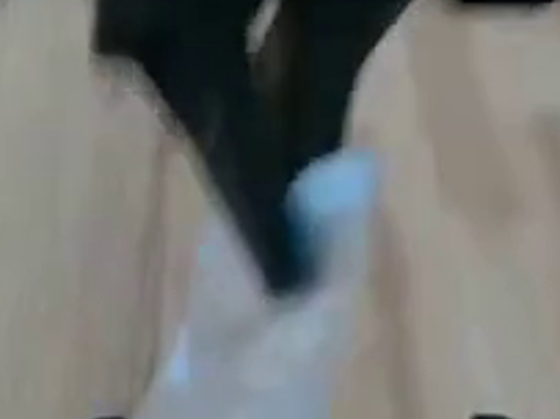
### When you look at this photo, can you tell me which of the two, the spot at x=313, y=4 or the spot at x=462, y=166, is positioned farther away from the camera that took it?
the spot at x=462, y=166

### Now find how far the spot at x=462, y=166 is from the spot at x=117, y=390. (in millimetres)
about 226 millimeters

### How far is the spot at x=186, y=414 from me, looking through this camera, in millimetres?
about 338 millimeters

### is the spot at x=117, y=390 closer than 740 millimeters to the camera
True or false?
true

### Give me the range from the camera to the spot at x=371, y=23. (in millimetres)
about 195 millimeters

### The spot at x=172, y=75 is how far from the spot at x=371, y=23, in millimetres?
about 43 millimeters

